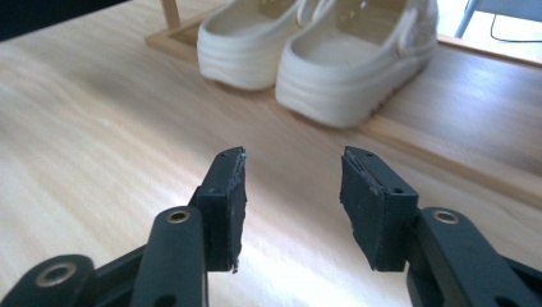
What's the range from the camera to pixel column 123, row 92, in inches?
12 in
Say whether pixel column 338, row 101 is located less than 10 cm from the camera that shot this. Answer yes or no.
no
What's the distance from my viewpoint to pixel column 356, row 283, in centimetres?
16 cm
